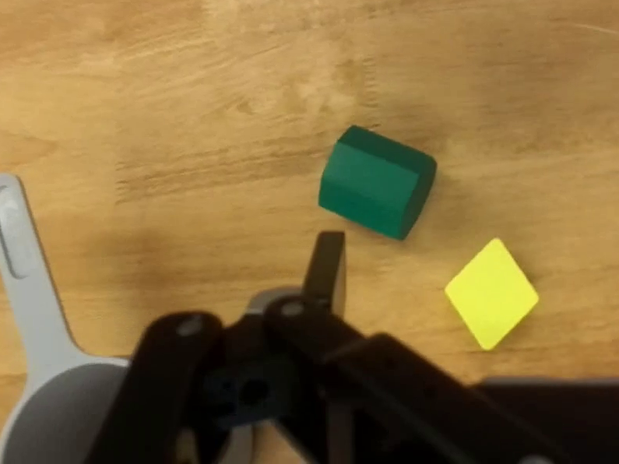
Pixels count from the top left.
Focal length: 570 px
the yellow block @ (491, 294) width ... 29 mm.
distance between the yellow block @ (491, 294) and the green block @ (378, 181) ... 61 mm.
